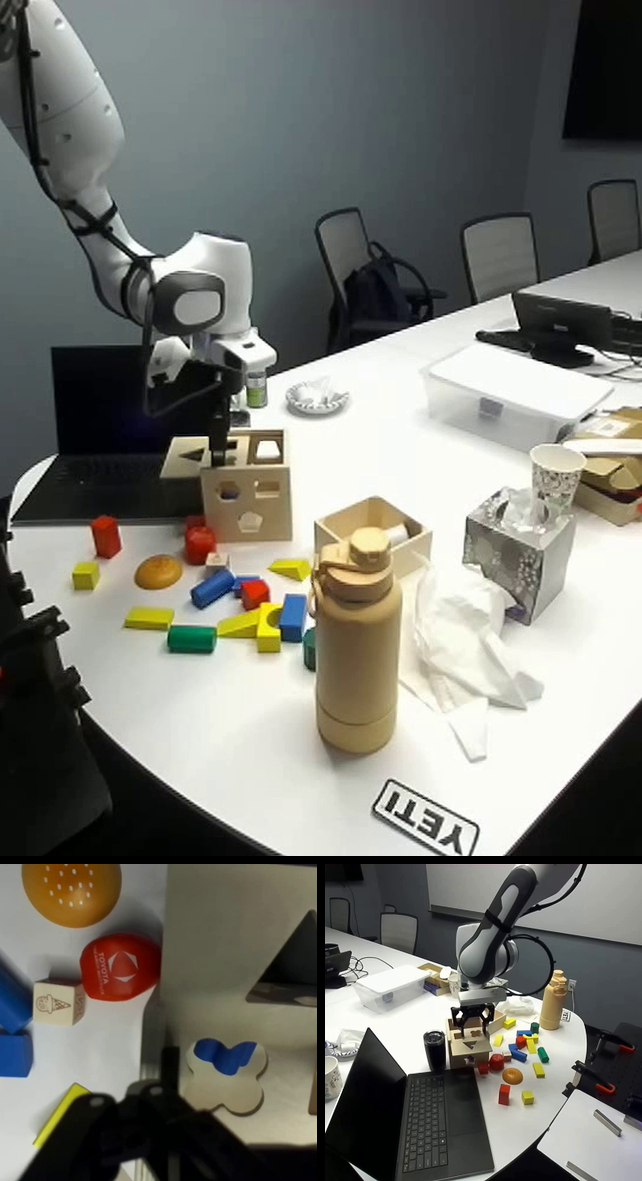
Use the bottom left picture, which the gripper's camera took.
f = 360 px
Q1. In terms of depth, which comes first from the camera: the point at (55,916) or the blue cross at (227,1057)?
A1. blue cross at (227,1057)

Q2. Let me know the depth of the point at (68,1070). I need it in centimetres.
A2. 30.9

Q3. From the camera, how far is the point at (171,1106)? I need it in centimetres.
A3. 11.1

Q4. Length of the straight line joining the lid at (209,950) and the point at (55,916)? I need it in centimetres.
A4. 16.2

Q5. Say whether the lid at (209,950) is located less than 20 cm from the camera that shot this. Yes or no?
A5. Yes

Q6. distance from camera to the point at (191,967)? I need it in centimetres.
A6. 14.8

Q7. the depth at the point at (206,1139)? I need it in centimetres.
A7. 8.9

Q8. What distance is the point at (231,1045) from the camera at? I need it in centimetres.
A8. 15.5

